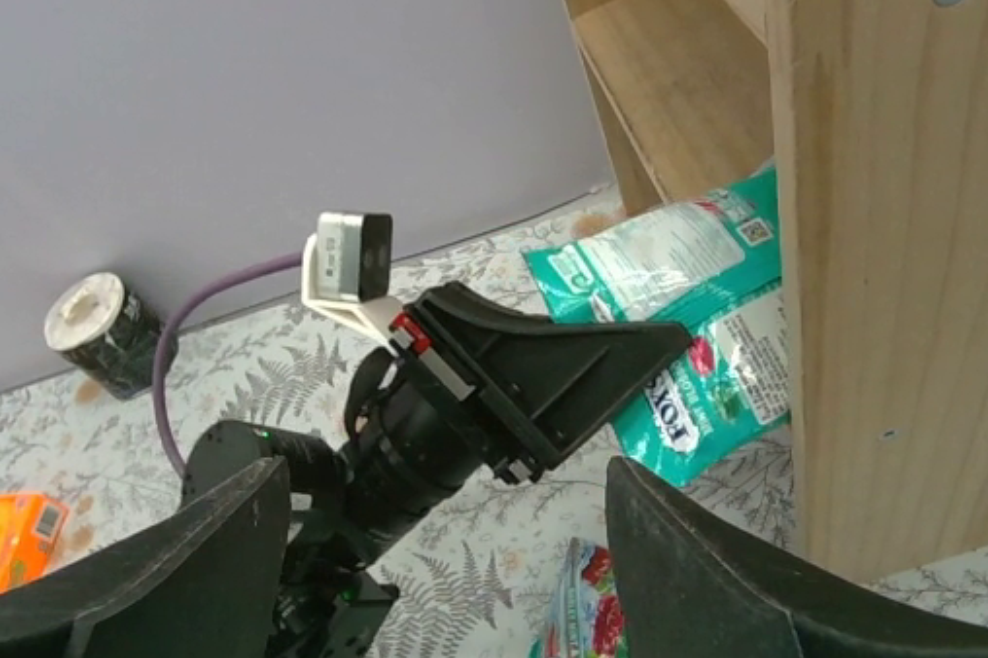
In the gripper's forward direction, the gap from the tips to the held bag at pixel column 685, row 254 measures 19 cm.
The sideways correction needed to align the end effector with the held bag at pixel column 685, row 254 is 11 cm right.
